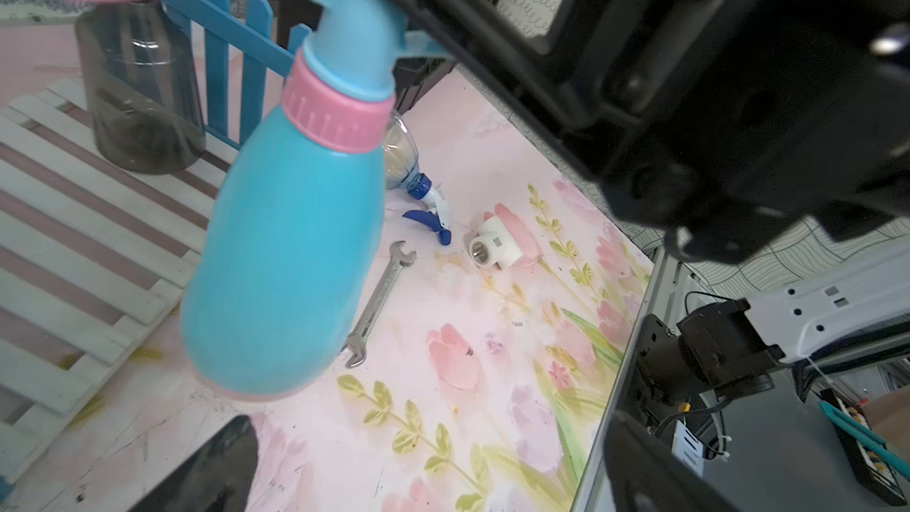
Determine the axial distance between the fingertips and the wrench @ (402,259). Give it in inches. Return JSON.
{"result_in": 11.6}
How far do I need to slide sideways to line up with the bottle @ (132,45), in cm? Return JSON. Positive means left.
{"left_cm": 20.7}
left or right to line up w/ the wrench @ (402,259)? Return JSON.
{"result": "left"}
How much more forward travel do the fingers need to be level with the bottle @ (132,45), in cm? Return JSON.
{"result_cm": 21.5}
